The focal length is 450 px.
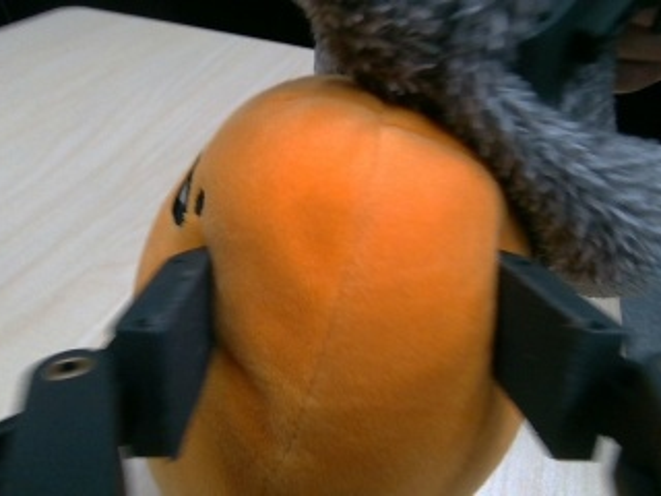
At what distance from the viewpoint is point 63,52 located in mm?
426

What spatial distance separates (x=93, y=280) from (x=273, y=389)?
0.185m

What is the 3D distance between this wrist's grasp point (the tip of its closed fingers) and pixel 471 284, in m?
0.041

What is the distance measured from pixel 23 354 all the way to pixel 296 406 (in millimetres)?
175

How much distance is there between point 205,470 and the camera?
0.081 meters

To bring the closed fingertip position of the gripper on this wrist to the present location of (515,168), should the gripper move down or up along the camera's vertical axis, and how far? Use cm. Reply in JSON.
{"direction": "up", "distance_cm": 2.4}

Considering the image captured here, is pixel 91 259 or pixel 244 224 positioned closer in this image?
pixel 244 224

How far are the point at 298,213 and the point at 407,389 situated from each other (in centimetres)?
3.4

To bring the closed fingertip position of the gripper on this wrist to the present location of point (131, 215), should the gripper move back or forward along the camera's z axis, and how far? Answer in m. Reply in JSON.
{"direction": "forward", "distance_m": 0.145}

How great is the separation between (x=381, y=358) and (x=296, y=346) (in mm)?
14

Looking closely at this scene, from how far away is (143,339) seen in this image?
61 mm

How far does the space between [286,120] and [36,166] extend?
0.933ft

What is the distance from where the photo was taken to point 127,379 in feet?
0.207

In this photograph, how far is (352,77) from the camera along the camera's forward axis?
88 mm

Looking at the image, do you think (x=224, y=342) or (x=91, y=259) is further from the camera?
(x=91, y=259)

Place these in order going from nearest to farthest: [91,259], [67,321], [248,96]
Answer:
[67,321] < [91,259] < [248,96]

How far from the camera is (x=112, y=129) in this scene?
32.8cm

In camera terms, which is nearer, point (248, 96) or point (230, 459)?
point (230, 459)

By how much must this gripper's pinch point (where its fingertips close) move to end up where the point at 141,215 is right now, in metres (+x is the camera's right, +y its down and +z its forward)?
(-0.115, -0.027, 0.145)

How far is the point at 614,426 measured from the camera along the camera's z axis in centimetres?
6.9

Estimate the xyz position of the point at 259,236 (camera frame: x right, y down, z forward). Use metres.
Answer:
(-0.012, -0.002, 0.075)

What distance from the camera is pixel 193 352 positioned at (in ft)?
0.239

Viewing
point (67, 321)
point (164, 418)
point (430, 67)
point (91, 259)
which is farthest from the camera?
point (91, 259)

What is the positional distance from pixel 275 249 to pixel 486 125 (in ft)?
0.162

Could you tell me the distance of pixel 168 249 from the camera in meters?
0.094

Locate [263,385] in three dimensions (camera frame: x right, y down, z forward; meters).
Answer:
(-0.011, 0.023, 0.075)

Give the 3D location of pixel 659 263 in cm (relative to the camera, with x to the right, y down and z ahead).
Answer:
(6.8, 0.3, 9.6)
